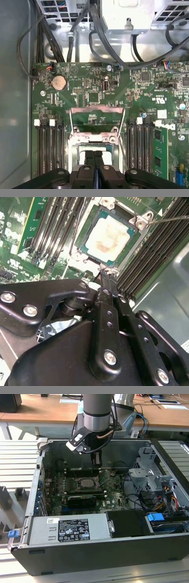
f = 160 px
how about the spot at x=96, y=60, is it farther than 10 cm from the camera
Format: JSON
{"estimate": true}
Distance of the spot at x=24, y=174 relative to the cpu cover @ x=91, y=110 in cm? Format: JSON
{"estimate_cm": 12.2}
Please identify which of the spot at x=143, y=14 and the spot at x=137, y=54 is nearest the camera. Format: JSON
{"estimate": "spot at x=143, y=14"}
